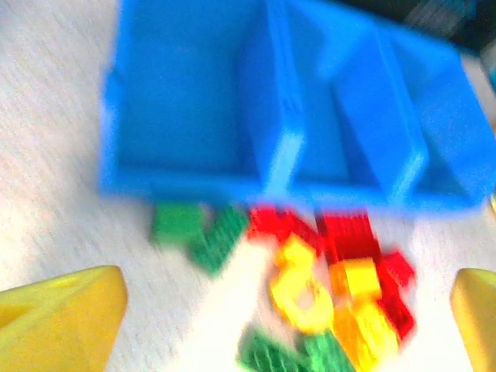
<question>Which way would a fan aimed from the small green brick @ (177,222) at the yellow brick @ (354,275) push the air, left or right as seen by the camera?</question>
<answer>Right</answer>
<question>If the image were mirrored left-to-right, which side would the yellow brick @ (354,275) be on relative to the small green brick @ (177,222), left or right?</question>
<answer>Left</answer>
